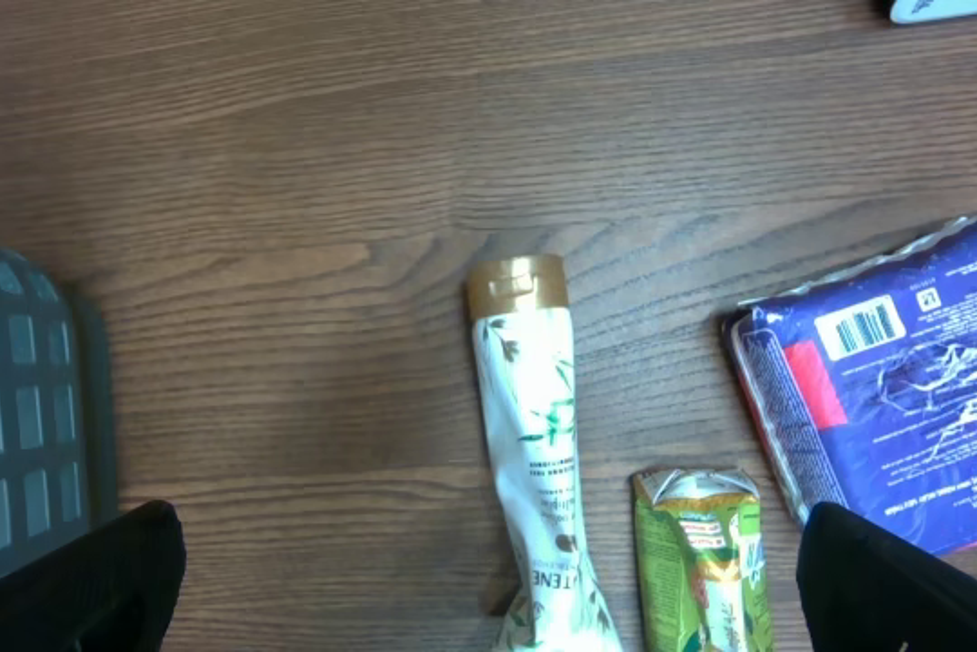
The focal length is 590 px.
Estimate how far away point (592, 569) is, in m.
0.280
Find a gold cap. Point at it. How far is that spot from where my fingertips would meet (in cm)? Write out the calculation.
Where the fingertips would meet: at (473, 536), depth ≈ 9.5 cm
Gold cap: at (520, 283), depth ≈ 26.7 cm
Forward = object depth − fingertip depth = 26.7 − 9.5 = 17.2 cm
Right of the fingertips ≈ 1.9 cm
Down from the fingertips ≈ -5.4 cm
Distance = √(forward² + right² + down²) = √(17.2² + 1.9² + (-5.4)²) = 18.1 cm
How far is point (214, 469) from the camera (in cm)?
32.0
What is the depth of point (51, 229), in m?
0.336
